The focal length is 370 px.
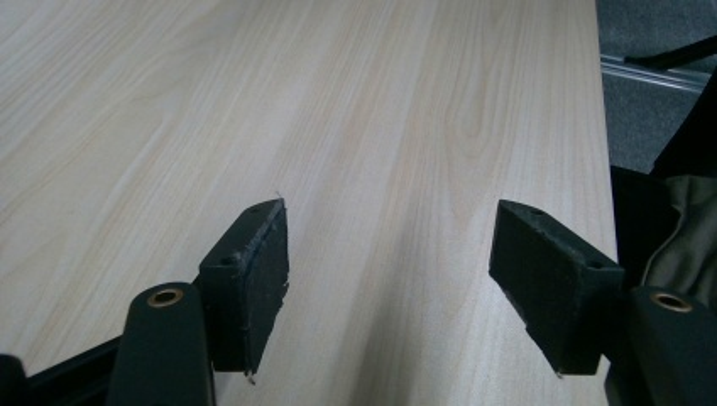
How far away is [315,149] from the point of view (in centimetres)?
18.7

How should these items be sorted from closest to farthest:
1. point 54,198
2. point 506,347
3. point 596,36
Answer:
point 506,347 → point 54,198 → point 596,36

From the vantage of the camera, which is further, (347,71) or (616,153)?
(616,153)

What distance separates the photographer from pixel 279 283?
9.3 centimetres

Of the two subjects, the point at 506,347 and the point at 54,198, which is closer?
the point at 506,347

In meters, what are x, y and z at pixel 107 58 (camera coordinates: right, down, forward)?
(-0.148, -0.086, 0.215)

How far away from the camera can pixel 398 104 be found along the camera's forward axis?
20.5 centimetres

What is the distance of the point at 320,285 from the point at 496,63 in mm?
171

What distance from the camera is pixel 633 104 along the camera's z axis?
1129mm

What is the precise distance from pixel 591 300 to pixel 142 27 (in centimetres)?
27.4

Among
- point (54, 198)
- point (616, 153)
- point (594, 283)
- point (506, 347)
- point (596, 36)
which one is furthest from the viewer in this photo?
point (616, 153)

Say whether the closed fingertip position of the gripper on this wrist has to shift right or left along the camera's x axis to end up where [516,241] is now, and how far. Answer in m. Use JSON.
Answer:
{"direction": "right", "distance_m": 0.029}

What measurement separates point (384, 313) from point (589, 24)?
239mm

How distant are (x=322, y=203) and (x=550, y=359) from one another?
4.57 inches

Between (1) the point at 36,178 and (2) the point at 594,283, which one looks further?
(1) the point at 36,178

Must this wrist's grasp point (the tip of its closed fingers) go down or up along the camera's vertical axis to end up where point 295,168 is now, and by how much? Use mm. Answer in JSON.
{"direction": "up", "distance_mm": 25}

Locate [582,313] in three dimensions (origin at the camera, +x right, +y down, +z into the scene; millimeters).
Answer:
(43, 21, 70)

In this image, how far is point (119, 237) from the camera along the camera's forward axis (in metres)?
0.161

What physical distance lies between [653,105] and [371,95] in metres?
1.316

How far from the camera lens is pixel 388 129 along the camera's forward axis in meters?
0.195

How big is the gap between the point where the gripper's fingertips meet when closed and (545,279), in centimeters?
4.7

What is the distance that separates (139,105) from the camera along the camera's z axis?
7.79 inches

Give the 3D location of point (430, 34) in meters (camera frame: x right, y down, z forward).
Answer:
(0.046, -0.108, 0.235)

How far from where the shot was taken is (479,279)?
0.156 metres

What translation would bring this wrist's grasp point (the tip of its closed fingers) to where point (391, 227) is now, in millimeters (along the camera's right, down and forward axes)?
(5, 4, 54)

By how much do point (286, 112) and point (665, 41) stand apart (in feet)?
5.378

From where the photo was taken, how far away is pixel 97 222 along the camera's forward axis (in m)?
0.164
